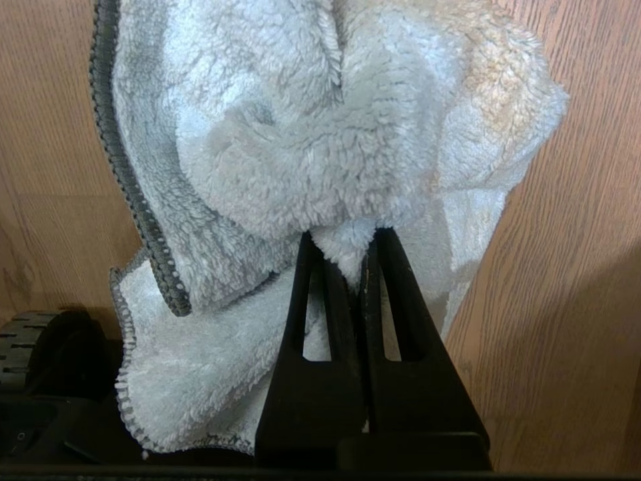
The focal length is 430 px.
From this vantage point, how far off is the spot at pixel <567, 28>?
(A) 188.9 cm
(B) 39.8 cm
(C) 86.7 cm
(D) 18.2 cm
Answer: B
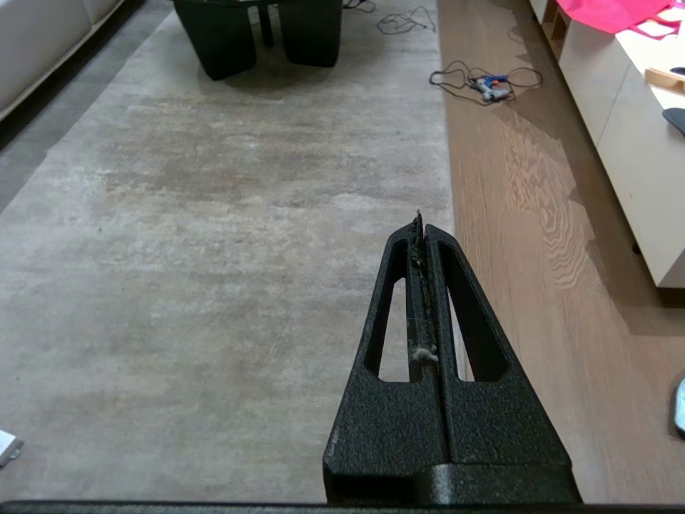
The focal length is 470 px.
From this vantage point, how far off is the spot at pixel <551, 300>?
(A) 55.9 cm
(B) 118.3 cm
Answer: B
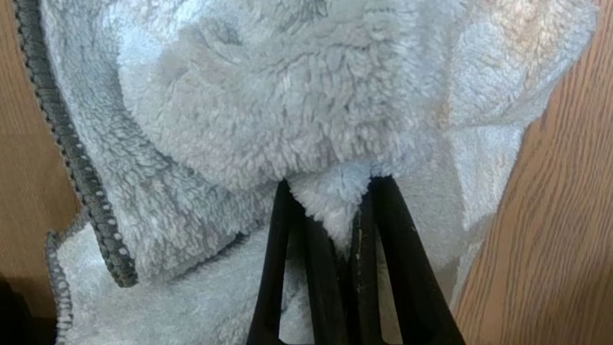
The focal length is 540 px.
From this vantage point, how far off is the spot at pixel <589, 183>?
(A) 48.4 cm
(B) 84.6 cm
(C) 27.6 cm
Answer: A
